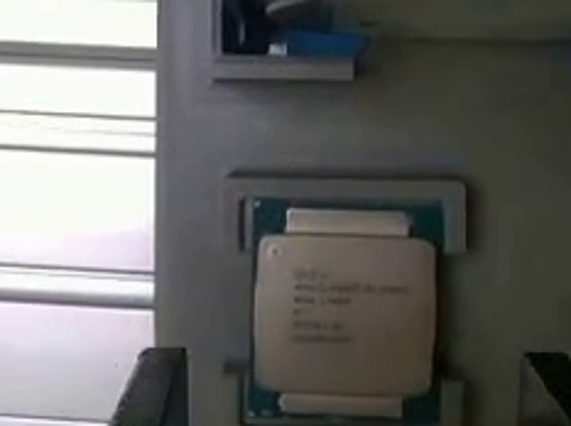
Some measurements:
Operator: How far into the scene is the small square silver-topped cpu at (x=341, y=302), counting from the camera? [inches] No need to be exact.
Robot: The small square silver-topped cpu at (x=341, y=302) sits about 9 in away.
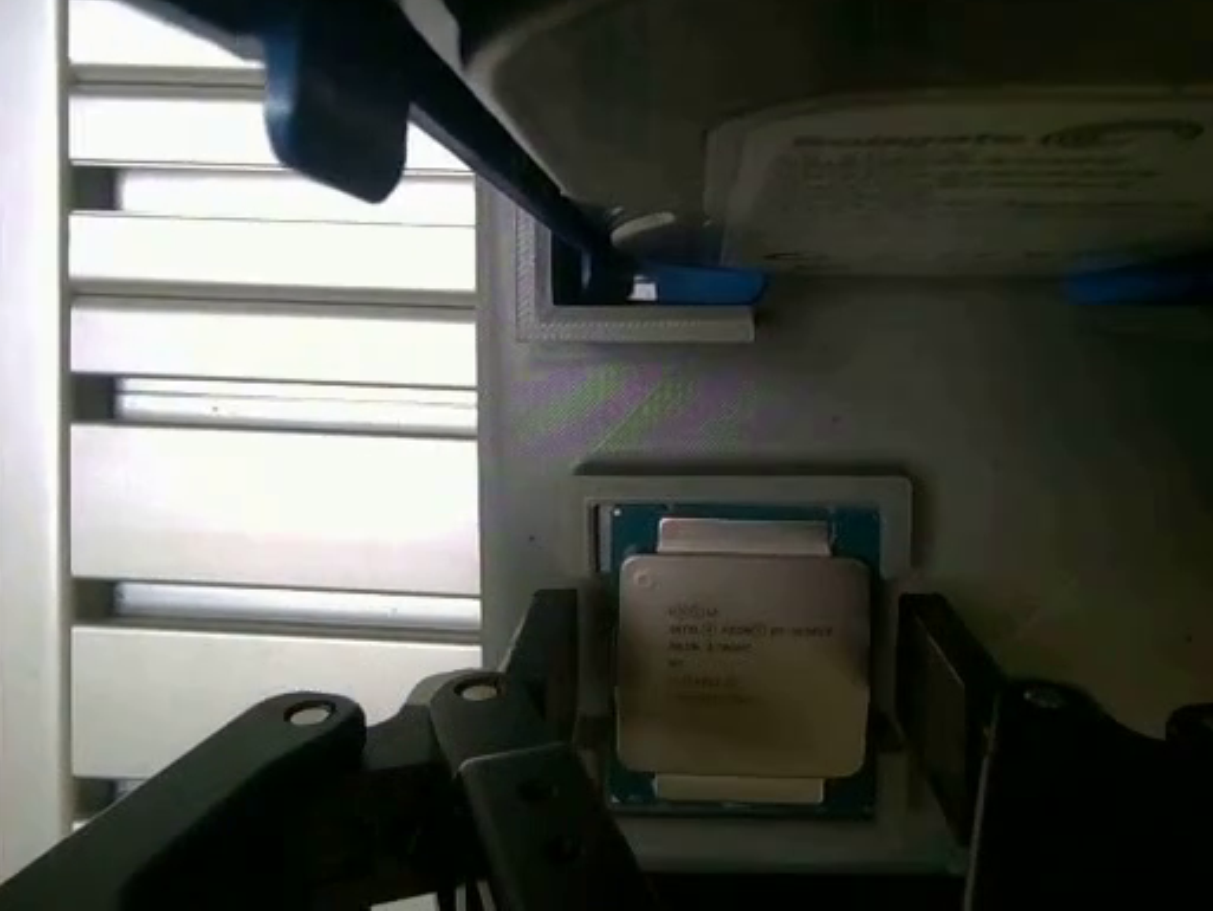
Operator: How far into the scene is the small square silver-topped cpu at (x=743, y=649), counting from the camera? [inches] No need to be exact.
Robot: The small square silver-topped cpu at (x=743, y=649) sits about 6 in away.
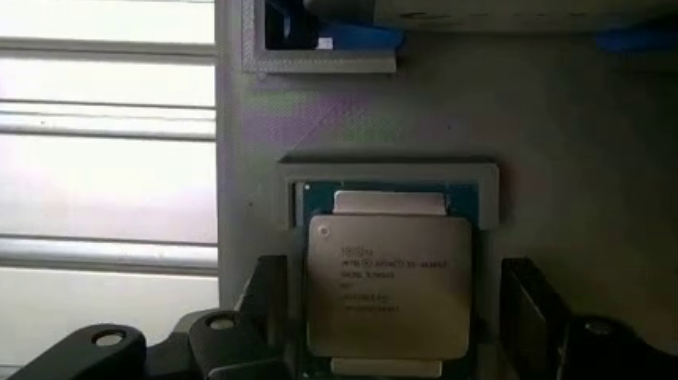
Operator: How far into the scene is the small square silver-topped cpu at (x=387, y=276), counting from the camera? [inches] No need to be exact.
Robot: The small square silver-topped cpu at (x=387, y=276) sits about 6 in away.
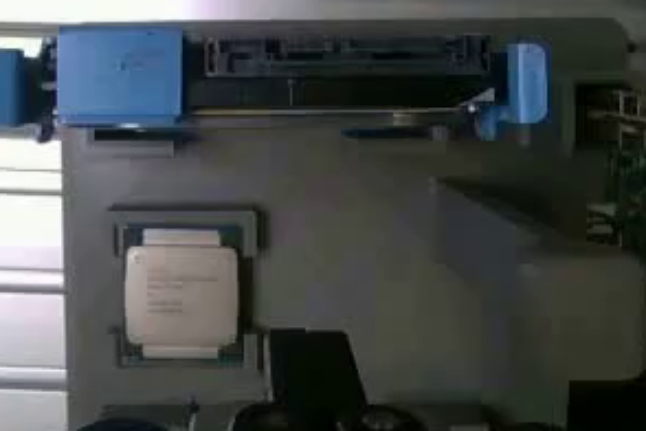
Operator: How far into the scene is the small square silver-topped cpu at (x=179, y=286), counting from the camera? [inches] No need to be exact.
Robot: The small square silver-topped cpu at (x=179, y=286) sits about 13 in away.
